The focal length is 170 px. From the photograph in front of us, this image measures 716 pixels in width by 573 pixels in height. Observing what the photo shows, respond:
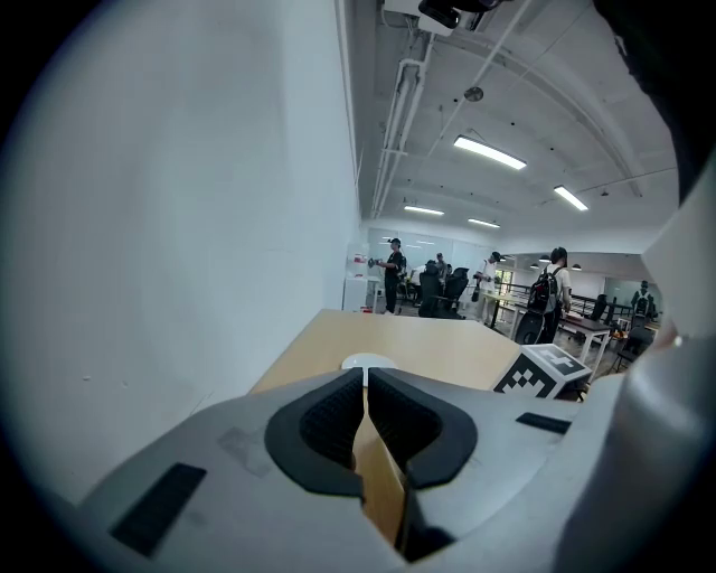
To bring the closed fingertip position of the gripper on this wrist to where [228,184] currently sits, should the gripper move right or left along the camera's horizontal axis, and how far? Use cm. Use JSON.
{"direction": "left", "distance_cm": 21.1}

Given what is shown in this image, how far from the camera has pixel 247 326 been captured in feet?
0.97

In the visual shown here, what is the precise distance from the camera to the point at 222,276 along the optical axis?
0.22 metres

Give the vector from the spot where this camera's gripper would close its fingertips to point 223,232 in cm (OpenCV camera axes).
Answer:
(-21.9, -13.7, 10.0)

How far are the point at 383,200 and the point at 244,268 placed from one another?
398.1 centimetres

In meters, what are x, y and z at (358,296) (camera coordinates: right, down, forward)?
(-0.029, 0.117, 2.068)

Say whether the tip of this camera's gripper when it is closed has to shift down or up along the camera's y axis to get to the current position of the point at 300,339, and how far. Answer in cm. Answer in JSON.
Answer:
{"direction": "down", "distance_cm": 13.2}

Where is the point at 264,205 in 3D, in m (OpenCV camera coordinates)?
(-0.201, -0.170, 0.305)

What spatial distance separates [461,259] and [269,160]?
5479mm

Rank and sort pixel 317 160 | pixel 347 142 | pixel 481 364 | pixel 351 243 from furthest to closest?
1. pixel 351 243
2. pixel 347 142
3. pixel 317 160
4. pixel 481 364

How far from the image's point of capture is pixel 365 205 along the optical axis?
4.42 metres

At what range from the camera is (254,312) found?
1.049 ft

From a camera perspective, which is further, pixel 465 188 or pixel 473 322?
pixel 465 188

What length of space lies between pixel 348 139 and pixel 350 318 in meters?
1.36

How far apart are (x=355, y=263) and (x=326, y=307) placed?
1040 mm

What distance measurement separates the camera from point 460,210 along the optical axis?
4.44 meters

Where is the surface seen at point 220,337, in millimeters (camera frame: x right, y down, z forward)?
(-228, 83, 222)

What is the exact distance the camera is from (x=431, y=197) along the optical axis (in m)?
4.37

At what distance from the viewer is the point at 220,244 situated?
0.21m

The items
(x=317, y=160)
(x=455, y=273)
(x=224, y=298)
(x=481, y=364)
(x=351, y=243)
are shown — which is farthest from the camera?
(x=455, y=273)

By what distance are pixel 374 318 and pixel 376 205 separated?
3635 millimetres

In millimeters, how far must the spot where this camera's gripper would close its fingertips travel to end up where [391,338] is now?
570

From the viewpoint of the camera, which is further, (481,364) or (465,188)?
(465,188)

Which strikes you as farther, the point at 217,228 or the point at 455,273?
the point at 455,273

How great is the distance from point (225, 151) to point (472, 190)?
533.4 cm

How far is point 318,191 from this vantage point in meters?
0.64

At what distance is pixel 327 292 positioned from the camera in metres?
1.08
